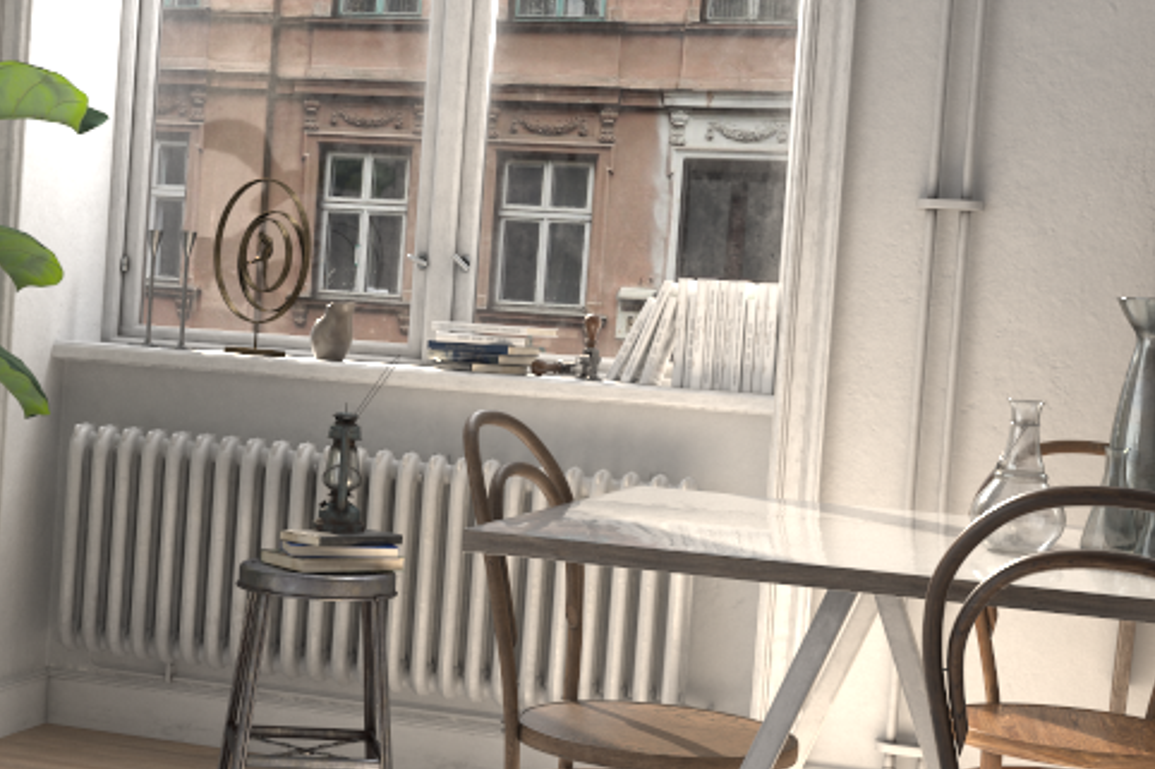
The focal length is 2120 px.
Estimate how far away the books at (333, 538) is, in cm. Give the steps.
Opposite edges: (277, 536), (404, 541)
Real span ≈ 26.7 cm
Span in the image = √((404 - 277)² + (541 - 536)²) = 127 px
Depth = focal length × real span / span in the image = 2120 × 26.7 / 127 = 445.7 cm
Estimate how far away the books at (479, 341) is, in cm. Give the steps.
Opposite edges: (427, 341), (529, 344)
Real span ≈ 23.8 cm
Span in the image = √((529 - 427)² + (344 - 341)²) = 102 px
Depth = focal length × real span / span in the image = 2120 × 23.8 / 102 = 494.7 cm
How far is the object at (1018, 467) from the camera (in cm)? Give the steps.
Opposite edges: (1012, 399), (1043, 549)
Real span ≈ 22.1 cm
Span in the image = √((1043 - 1012)² + (549 - 399)²) = 153 px
Depth = focal length × real span / span in the image = 2120 × 22.1 / 153 = 306.2 cm
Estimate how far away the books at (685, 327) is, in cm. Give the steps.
Opposite edges: (696, 279), (682, 388)
Real span ≈ 24.9 cm
Span in the image = √((696 - 682)² + (388 - 279)²) = 110 px
Depth = focal length × real span / span in the image = 2120 × 24.9 / 110 = 479.9 cm
